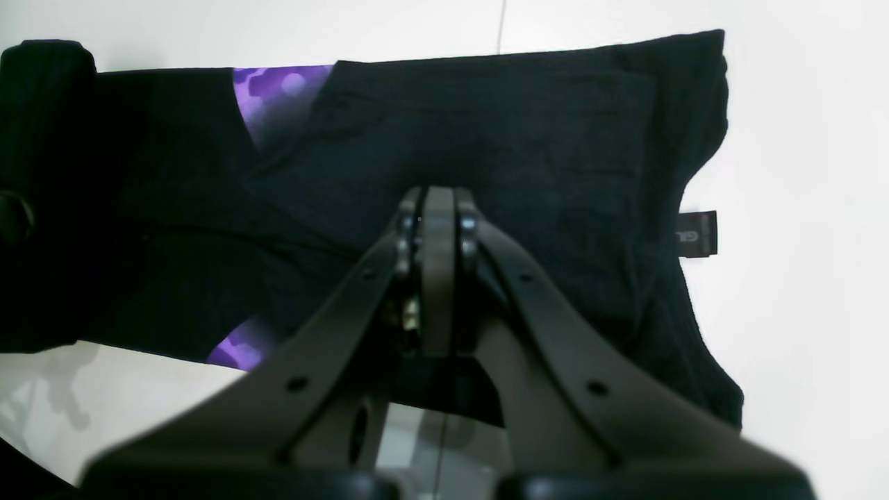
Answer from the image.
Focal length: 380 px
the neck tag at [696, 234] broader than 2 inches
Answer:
no
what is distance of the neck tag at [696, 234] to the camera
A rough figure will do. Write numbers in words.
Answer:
seven inches
